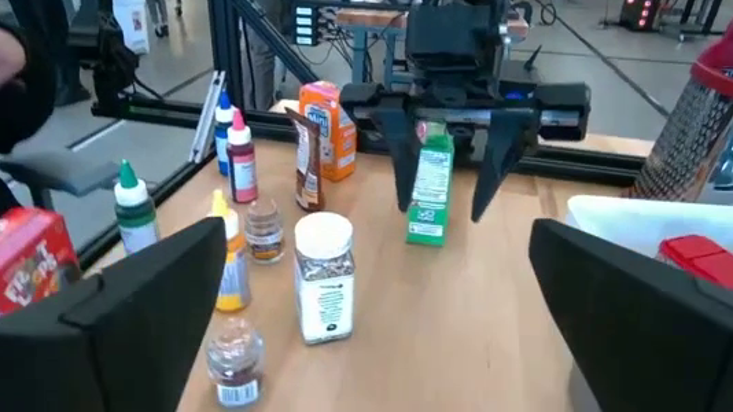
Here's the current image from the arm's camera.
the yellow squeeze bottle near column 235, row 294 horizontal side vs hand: left
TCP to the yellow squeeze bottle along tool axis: 9.2 in
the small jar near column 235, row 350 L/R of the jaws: left
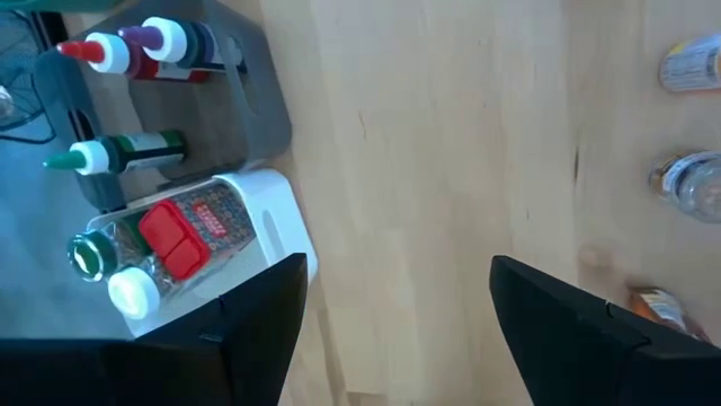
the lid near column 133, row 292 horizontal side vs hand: left
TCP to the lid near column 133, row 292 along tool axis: 6.5 in
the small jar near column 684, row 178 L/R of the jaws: right
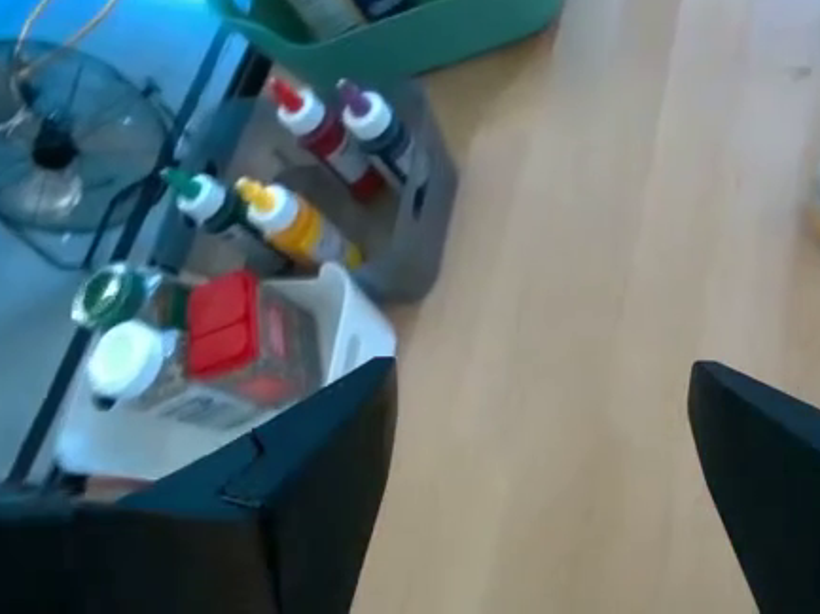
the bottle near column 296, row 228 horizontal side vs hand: left
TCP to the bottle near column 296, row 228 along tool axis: 11.3 in
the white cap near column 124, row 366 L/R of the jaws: left
